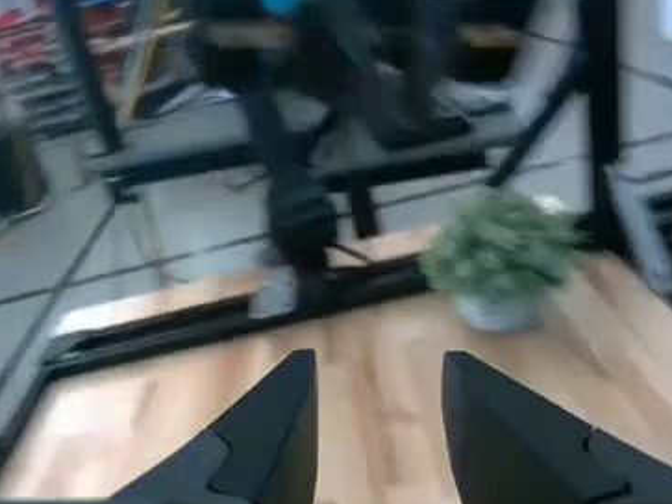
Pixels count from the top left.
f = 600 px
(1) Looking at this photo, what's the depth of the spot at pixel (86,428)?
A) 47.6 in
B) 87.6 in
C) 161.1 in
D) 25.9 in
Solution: D
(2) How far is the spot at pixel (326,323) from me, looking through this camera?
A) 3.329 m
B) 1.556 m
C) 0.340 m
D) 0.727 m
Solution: D
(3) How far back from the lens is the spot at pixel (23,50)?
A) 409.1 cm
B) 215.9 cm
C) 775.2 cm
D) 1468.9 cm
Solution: A
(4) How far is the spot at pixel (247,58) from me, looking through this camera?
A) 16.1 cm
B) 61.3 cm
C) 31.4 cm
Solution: C
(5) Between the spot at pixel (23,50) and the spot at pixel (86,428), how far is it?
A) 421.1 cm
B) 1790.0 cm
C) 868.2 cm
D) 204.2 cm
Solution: A
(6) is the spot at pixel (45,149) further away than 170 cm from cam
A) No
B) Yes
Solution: B
